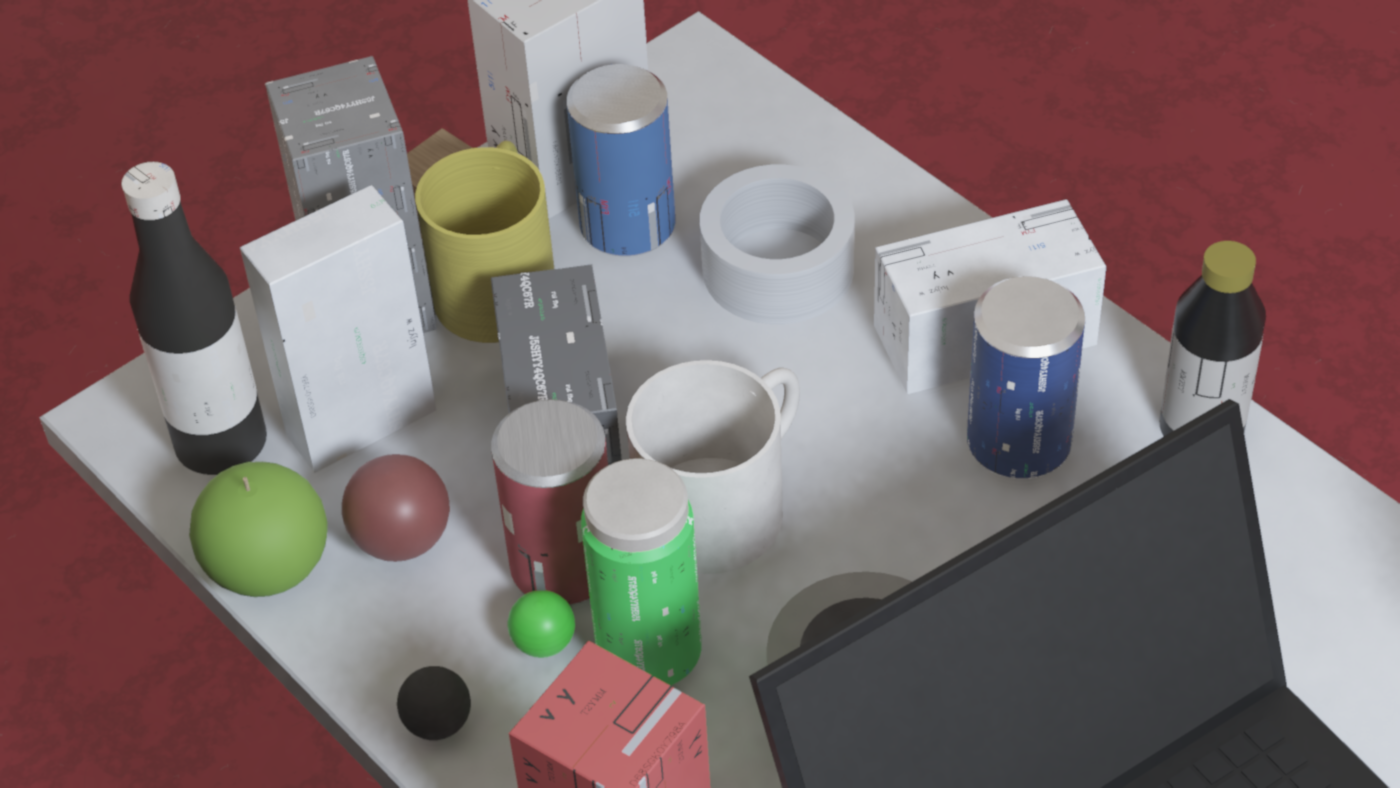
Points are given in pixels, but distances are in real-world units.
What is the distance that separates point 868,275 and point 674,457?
0.210 m

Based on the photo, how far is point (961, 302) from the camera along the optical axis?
1599 mm

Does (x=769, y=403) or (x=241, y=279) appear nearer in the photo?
(x=769, y=403)

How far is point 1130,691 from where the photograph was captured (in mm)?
1413

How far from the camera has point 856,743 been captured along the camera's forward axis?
132.2cm

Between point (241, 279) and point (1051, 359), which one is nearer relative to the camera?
point (1051, 359)

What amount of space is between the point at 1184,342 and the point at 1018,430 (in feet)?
0.370

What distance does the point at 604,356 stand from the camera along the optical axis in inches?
61.73

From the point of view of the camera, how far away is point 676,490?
4.640 ft

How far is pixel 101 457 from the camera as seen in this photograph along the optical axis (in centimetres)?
164.1

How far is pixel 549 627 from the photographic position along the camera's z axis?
1.497m

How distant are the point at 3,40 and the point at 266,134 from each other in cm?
40.2

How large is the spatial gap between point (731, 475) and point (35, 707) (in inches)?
51.02

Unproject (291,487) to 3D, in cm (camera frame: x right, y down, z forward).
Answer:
(-24.4, 5.6, 152.8)

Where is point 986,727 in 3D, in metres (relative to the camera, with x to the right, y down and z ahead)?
(0.153, 0.178, 1.366)

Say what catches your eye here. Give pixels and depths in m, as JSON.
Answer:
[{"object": "box", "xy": [341, 327], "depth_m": 1.553}]

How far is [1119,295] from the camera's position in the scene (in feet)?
9.433

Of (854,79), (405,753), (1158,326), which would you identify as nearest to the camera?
(405,753)
